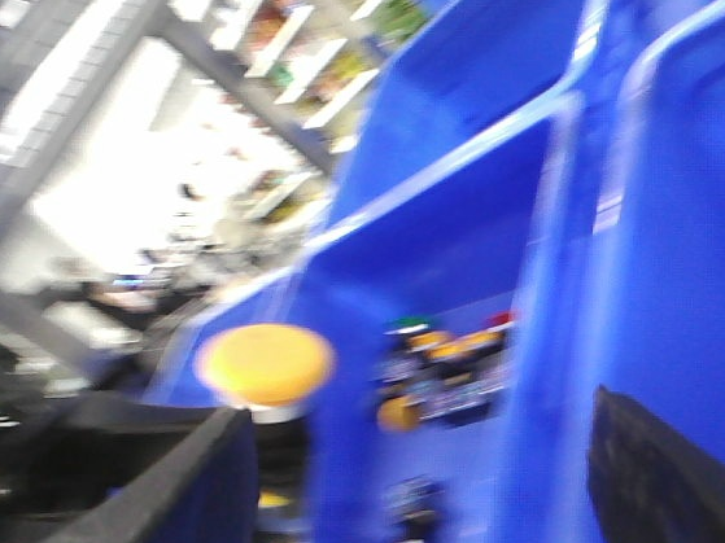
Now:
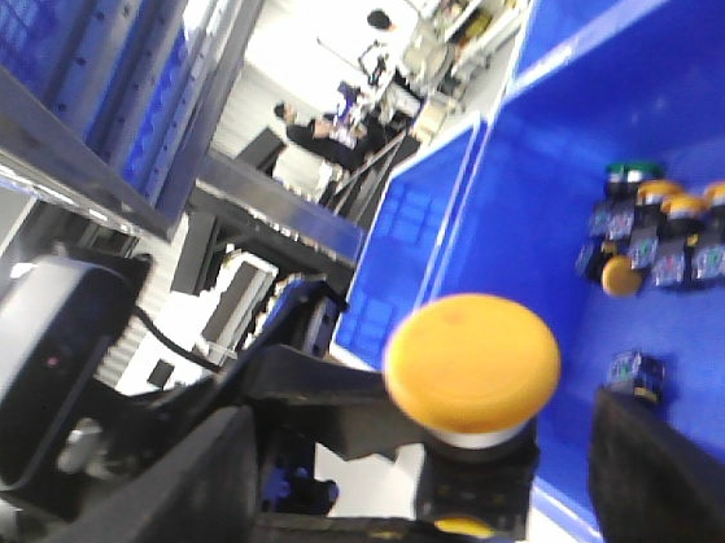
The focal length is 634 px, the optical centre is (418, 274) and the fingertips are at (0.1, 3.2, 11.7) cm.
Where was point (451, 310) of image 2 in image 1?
[255, 331]
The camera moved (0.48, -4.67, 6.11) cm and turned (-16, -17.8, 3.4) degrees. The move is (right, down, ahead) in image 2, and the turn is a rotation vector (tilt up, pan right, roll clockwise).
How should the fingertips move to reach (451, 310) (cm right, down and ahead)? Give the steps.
Match in image 1: (255, 331)
Lens distortion: small
With the camera's turn undone = (255, 331) rotated by (16, 17.8, -3.4) degrees = (454, 156)
Disparity in y = 156 - 310 = -154 px
Pixels from centre = 156 - 274 = -118 px
Depth = (focal length * move down - pixels from centre * move ahead) / disparity = (634 * (-4.67) - (-118) * 6.11) / (-154) = (-2960.78 - (-720.98)) / (-154) = -2239.8 / (-154) = 14.5 cm
Right of the camera = (x - centre x) * depth / focal length = (451 - 418) * 14.5 / 634 = 0.8 cm
Down from the camera = (y - centre y) * depth / focal length = (310 - 274) * 14.5 / 634 = 0.8 cm
From the fingertips = (right, down, depth) - fingertips = (0.8, 0.8, 14.5) - (0.1, 3.2, 11.7) = (0.7, -2.4, 2.8) cm
Is that point where the fingertips would close? no
